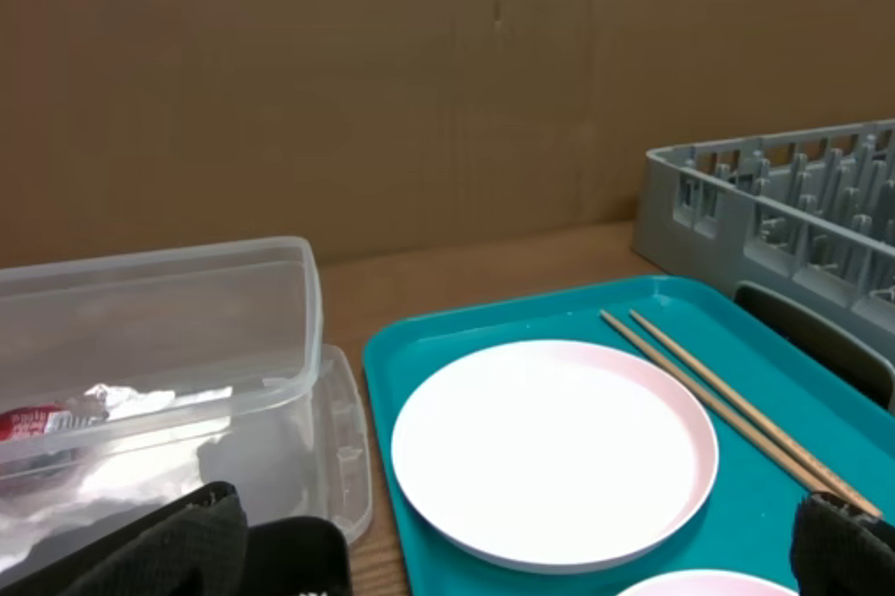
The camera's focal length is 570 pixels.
Which way must you shift to be aligned with the thin wooden chopstick at (x=756, y=417): left or right? Format: JSON
Answer:
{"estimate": "right"}
can u tell if the plate at (x=557, y=450) is left or right of gripper
Format: JSON
Answer:
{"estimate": "right"}
Robot, how far forward along the tool axis is the thin wooden chopstick at (x=756, y=417) from your fingertips? Measure in centimetres. Format: JSON
Answer:
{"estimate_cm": 22.9}
how far forward must the claw go to be level with the plate at (x=557, y=450)
Measure in centimetres. Format: JSON
Answer:
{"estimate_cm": 20.2}
